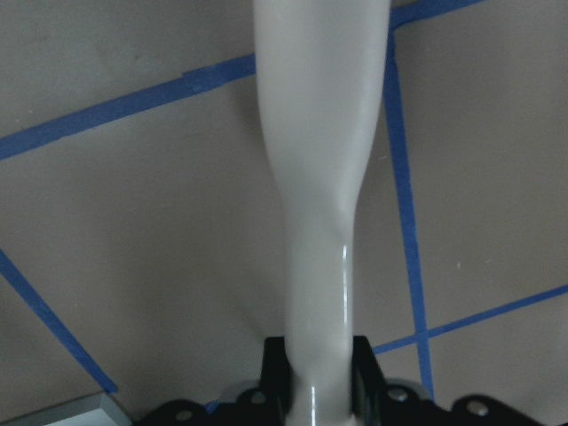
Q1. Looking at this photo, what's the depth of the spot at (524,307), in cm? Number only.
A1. 33.6

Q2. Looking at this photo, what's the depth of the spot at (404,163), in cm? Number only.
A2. 24.6

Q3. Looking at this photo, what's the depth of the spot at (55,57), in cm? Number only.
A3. 18.2

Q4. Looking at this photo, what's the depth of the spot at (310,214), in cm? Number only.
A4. 11.9

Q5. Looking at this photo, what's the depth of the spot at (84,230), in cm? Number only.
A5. 23.0

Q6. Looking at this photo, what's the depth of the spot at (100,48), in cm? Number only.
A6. 18.4

